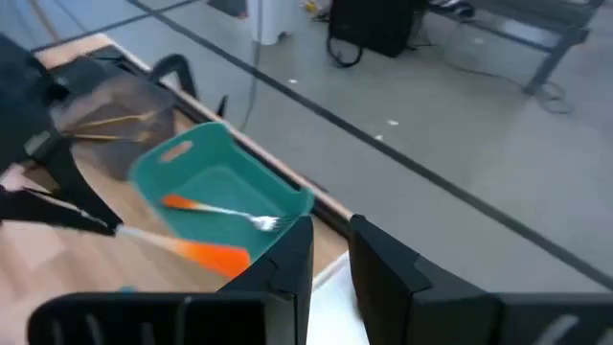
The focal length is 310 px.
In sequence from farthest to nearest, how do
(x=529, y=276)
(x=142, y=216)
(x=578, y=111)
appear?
(x=578, y=111) > (x=529, y=276) > (x=142, y=216)

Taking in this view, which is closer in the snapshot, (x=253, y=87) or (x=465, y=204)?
(x=465, y=204)

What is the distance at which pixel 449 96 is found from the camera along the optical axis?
6.905 ft

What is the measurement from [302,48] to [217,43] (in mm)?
636

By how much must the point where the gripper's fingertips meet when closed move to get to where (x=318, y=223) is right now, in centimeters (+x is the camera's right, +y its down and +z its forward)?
(1.0, 5.1, 32.2)

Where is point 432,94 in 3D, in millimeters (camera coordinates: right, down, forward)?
(877, -542, 2105)

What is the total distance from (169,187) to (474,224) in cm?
145.0

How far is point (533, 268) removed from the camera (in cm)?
134.0

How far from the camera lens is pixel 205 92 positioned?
6.391 ft

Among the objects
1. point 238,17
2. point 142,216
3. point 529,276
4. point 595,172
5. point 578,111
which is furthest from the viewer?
point 238,17

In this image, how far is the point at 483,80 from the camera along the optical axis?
7.452 ft

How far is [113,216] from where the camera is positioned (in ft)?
0.783

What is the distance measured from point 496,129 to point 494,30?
1066 millimetres

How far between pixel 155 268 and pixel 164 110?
0.730 ft

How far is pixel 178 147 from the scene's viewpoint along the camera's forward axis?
420 millimetres

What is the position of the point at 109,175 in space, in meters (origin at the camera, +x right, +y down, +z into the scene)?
(-0.285, 0.003, 0.453)

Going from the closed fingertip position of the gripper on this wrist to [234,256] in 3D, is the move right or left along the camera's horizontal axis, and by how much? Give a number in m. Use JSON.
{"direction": "left", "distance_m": 0.060}

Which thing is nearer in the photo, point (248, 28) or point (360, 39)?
point (360, 39)

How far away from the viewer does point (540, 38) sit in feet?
7.947

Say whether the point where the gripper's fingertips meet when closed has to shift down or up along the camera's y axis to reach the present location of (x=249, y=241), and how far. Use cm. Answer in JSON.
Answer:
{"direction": "down", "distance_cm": 6.9}

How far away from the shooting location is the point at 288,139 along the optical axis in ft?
5.687

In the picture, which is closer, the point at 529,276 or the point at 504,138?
the point at 529,276

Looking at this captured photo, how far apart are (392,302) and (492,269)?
152.9 centimetres

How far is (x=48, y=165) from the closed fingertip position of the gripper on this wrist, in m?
0.198

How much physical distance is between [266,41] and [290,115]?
84.9 cm

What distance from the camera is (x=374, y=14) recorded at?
2.172 meters

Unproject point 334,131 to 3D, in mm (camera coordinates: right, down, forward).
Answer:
(179, -244, 1798)
